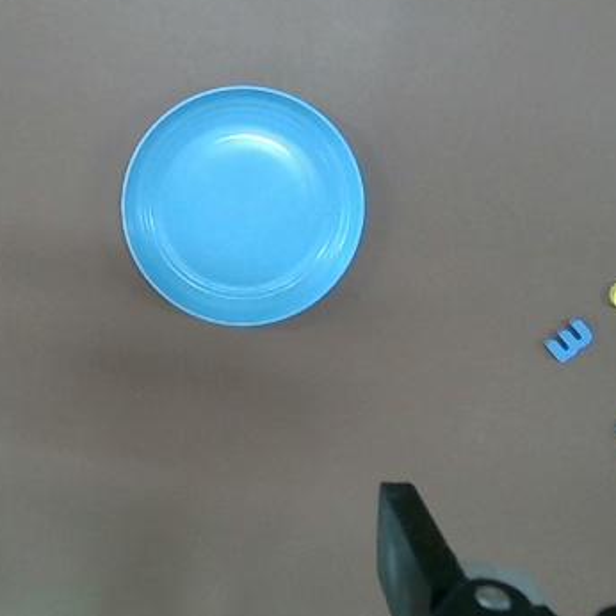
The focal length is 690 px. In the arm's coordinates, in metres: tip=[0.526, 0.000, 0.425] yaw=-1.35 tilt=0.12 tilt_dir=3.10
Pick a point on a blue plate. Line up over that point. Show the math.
Blue plate: pixel (243, 205)
Spot straight below the gripper: (224, 207)
Offset right in the picture ≈ 0.016 m
Offset up in the picture ≈ 0.002 m
Picture right, in the arm's axes = (cos(yaw), sin(yaw)) = (cos(-1.35), sin(-1.35)) = (0.219, -0.976)
Picture up, in the arm's axes = (-sin(yaw), cos(yaw)) = (0.976, 0.219)
Move = offset right × picture right + offset up × picture up = 0.016 × (0.219, -0.976) + 0.002 × (0.976, 0.219) = (0.005, -0.015) m
Target = tip + move = (0.526, 0.000) + (0.005, -0.015) = (0.531, -0.015) m
Length of the move = √(0.005² + (-0.015)²) = 0.016 m
Lined up already (within 0.02 m)? 0.016 < 0.02, so yes
